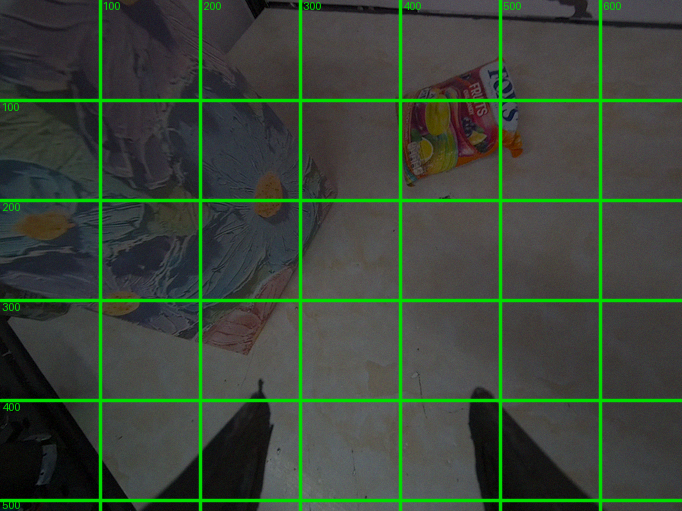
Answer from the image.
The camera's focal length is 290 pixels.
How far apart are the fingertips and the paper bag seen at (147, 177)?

Approximately 15.4 centimetres.

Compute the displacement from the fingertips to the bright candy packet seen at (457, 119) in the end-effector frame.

Right: 10.5 centimetres, up: 5.8 centimetres and forward: 28.2 centimetres.

